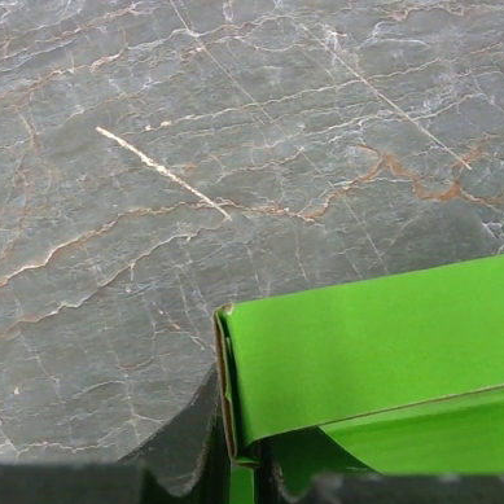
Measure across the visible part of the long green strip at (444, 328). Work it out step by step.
Actual size ≈ 2.2 cm
Opposite edges: (432, 269), (458, 396)
Size in the image = √((458 − 432)² + (396 − 269)²) = 130 px
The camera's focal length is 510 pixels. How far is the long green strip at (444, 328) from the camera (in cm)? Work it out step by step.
Depth = focal length × actual size / size in the image = 510 × 2.2 / 130 = 8.6 cm
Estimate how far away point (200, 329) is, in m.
0.175
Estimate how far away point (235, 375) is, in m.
0.099
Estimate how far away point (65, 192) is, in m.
0.196
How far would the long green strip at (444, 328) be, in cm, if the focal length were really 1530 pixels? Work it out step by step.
Depth = focal length × actual size / size in the image = 1530 × 2.2 / 130 = 25.9 cm
